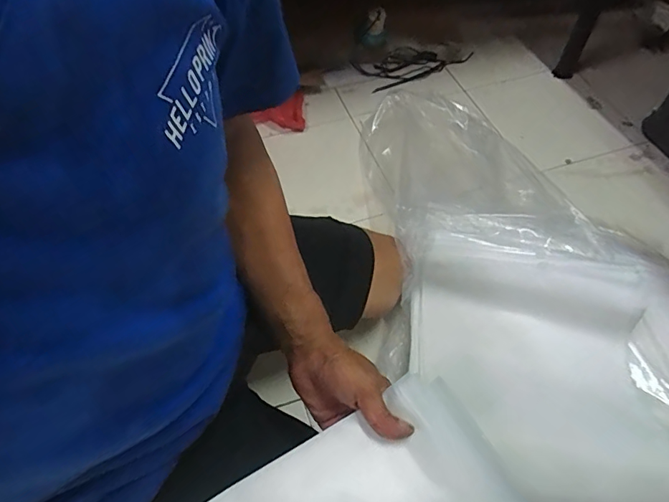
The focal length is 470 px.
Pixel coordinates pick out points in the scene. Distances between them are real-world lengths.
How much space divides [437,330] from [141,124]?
61.4 centimetres

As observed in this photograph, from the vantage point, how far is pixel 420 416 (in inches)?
16.40

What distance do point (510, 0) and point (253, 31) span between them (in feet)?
3.985

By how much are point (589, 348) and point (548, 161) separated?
0.538m

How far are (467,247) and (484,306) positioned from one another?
0.095 metres

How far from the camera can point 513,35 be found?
127.0 cm

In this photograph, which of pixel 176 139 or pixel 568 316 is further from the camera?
pixel 568 316

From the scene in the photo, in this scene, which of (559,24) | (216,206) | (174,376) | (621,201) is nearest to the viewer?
(216,206)

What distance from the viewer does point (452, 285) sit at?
74.2 cm

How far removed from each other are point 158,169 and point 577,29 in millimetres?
1131

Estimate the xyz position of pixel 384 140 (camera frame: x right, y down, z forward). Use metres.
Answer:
(0.106, -0.235, 0.996)

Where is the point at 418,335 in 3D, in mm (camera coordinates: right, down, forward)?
(130, 133, 733)

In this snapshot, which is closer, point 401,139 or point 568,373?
point 568,373

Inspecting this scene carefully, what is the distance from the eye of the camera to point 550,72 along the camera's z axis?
3.748 ft

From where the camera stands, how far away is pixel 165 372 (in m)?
0.308

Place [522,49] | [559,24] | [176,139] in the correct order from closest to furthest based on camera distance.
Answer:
[176,139], [559,24], [522,49]

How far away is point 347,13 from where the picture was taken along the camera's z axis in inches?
43.98

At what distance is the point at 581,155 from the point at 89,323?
3.487 ft

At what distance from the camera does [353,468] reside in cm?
40.9

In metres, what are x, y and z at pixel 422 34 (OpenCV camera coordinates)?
(0.214, -0.528, 1.145)

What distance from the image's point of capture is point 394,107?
100.0 centimetres

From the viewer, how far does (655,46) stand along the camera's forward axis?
1107 mm

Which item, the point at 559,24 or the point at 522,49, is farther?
the point at 522,49
